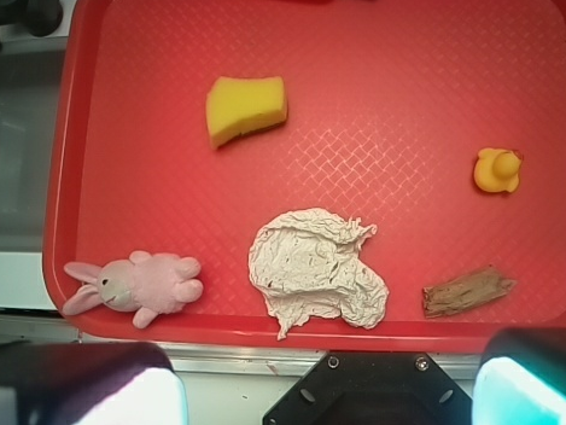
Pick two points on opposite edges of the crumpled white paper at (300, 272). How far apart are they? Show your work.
Physical size ≈ 8.2 cm
Edge pixels: (250, 279), (365, 265)
Size in pixels = sqrt((365 - 250)^2 + (279 - 265)^2) = 116 px
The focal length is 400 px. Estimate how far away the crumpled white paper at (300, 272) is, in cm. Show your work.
Distance from the camera = focal length * physical size / size in pixels = 400 * 8.2 / 116 = 28.3 cm
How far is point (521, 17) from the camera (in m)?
0.308
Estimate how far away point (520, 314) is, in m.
0.286
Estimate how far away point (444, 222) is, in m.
0.295
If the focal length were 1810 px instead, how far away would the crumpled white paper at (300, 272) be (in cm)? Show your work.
Distance from the camera = focal length * physical size / size in pixels = 1810 * 8.2 / 116 = 127.9 cm
